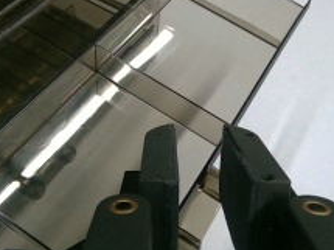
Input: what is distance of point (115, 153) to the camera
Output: Approximately 21.6 cm.
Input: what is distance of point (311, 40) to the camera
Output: Approximately 28.9 cm.
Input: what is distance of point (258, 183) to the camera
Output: Approximately 7.4 cm.
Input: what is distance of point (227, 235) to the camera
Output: Approximately 19.4 cm.
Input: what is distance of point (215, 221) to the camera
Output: Approximately 19.8 cm.
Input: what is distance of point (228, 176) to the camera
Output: Approximately 9.1 cm.
